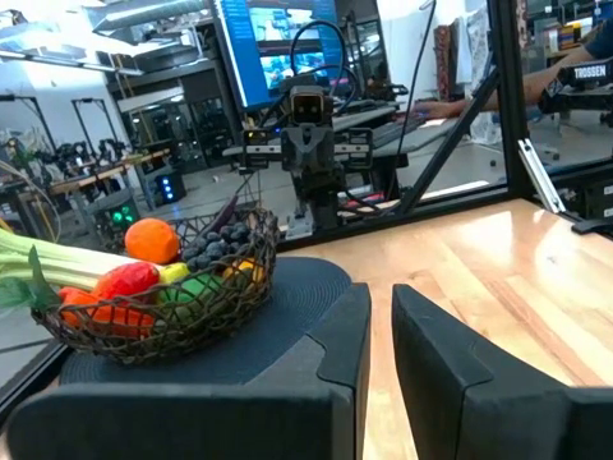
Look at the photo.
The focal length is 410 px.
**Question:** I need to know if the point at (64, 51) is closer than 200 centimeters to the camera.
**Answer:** no

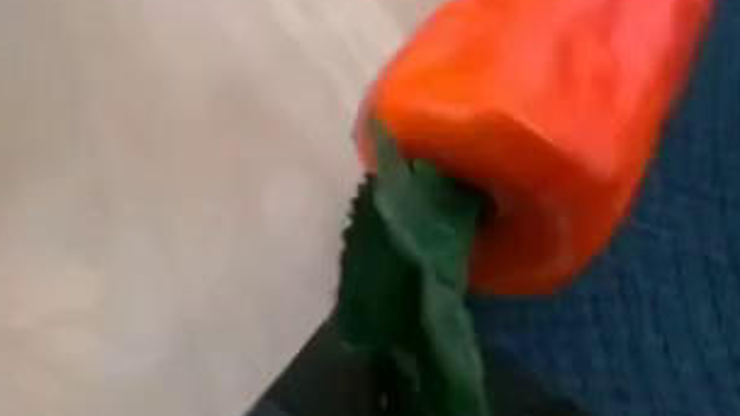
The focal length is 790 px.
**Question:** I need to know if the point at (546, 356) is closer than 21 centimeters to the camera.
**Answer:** yes

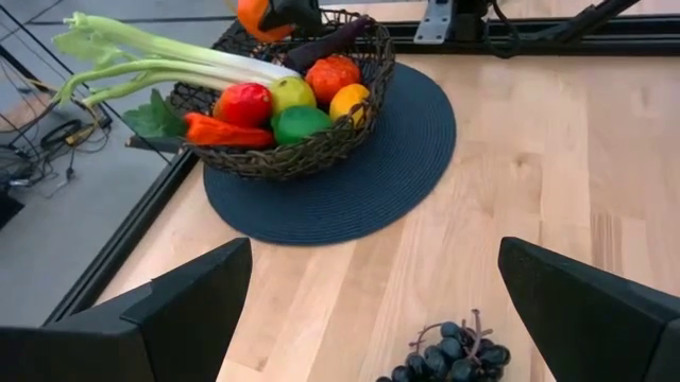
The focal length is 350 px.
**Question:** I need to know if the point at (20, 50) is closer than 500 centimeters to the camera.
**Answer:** yes

